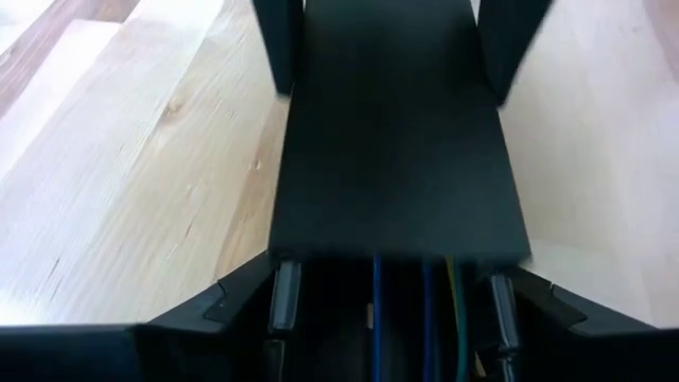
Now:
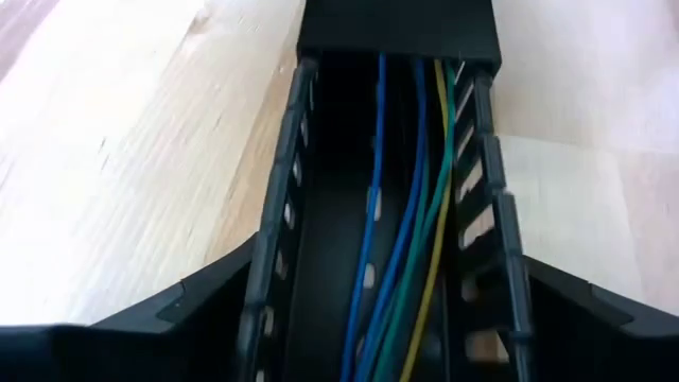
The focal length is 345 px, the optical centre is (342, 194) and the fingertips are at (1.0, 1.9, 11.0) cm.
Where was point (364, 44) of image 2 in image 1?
[353, 241]
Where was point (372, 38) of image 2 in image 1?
[366, 235]
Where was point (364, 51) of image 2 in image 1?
[355, 257]
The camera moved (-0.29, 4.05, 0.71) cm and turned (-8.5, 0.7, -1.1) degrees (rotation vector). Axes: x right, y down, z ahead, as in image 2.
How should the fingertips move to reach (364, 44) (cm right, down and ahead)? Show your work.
In image 1: (353, 241)
Lens distortion: small
Corrected for the turn = (353, 241) rotated by (8.5, -0.7, 1.1) degrees = (348, 190)
Parallax in y = 190 − 44 = 146 px
Pixels from centre = 190 − 194 = -4 px
Depth = (focal length × move down − pixels from centre × move ahead) / parallax = (345 × 4.05 − (-4) × 0.71) / 146 = (1397.25 − (-2.84)) / 146 = 1400.09 / 146 = 9.6 cm
Right of the camera = (x − centre x) × depth / focal length = (364 − 342) × 9.6 / 345 = 0.6 cm
Down from the camera = (y − centre y) × depth / focal length = (44 − 194) × 9.6 / 345 = -4.2 cm
From the fingertips = (right, down, depth) − fingertips = (0.6, -4.2, 9.6) − (1.0, 1.9, 11.0) = (-0.4, -6.1, -1.4) cm
Between the fingers? no
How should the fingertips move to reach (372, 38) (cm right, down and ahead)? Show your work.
In image 1: (366, 235)
Lens distortion: small
Corrected for the turn = (366, 235) rotated by (8.5, -0.7, 1.1) degrees = (361, 184)
Parallax in y = 184 − 38 = 146 px
Pixels from centre = 184 − 194 = -10 px
Depth = (focal length × move down − pixels from centre × move ahead) / parallax = (345 × 4.05 − (-10) × 0.71) / 146 = (1397.25 − (-7.1)) / 146 = 1404.35 / 146 = 9.6 cm
Right of the camera = (x − centre x) × depth / focal length = (372 − 342) × 9.6 / 345 = 0.8 cm
Down from the camera = (y − centre y) × depth / focal length = (38 − 194) × 9.6 / 345 = -4.3 cm
From the fingertips = (right, down, depth) − fingertips = (0.8, -4.3, 9.6) − (1.0, 1.9, 11.0) = (-0.2, -6.2, -1.4) cm
Between the fingers? no
